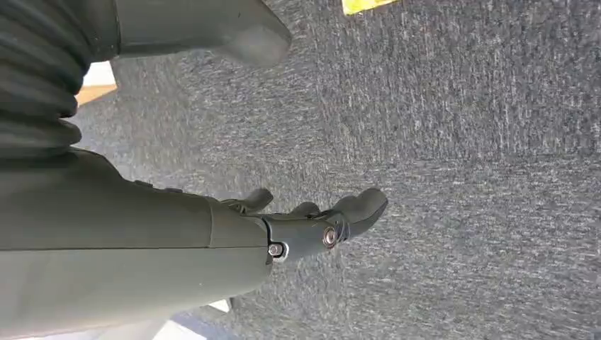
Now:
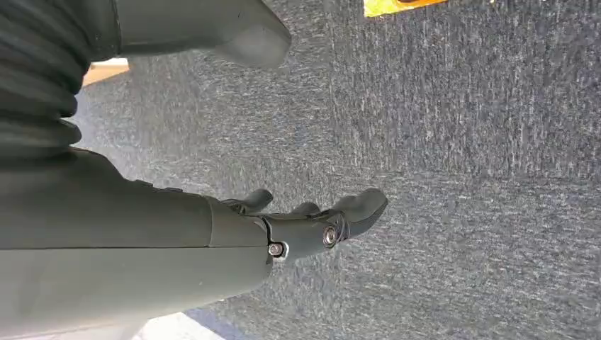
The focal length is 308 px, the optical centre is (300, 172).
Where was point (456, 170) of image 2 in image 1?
[447, 156]
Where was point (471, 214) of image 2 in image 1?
[466, 199]
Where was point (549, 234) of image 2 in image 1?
[544, 211]
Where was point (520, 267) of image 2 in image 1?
[519, 247]
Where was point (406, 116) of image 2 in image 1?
[393, 108]
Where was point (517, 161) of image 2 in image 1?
[505, 142]
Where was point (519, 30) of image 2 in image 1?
[494, 13]
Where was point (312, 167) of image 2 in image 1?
[306, 167]
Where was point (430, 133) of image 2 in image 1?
[418, 122]
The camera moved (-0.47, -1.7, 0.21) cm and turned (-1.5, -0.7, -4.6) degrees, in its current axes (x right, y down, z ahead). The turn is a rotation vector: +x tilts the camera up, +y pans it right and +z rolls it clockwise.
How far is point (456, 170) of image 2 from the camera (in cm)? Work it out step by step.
Match in image 1: (447, 156)
Lens distortion: small
Corrected for the turn = (447, 156) rotated by (1.5, 0.7, 4.6) degrees = (453, 160)
Disparity in y = 160 - 170 = -10 px
Pixels from centre = 160 - 172 = -12 px
Depth = (focal length · move down - pixels from centre · move ahead) / disparity = (308 · (-1.7) - (-12) · 0.21) / (-10) = (-523.6 - (-2.52)) / (-10) = -521.08 / (-10) = 52.1 cm
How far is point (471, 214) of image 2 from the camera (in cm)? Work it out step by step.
Match in image 1: (466, 199)
Lens distortion: small
Corrected for the turn = (466, 199) rotated by (1.5, 0.7, 4.6) degrees = (468, 204)
Disparity in y = 204 - 214 = -10 px
Pixels from centre = 204 - 172 = 32 px
Depth = (focal length · move down - pixels from centre · move ahead) / disparity = (308 · (-1.7) - 32 · 0.21) / (-10) = (-523.6 - 6.72) / (-10) = -530.32 / (-10) = 53.0 cm
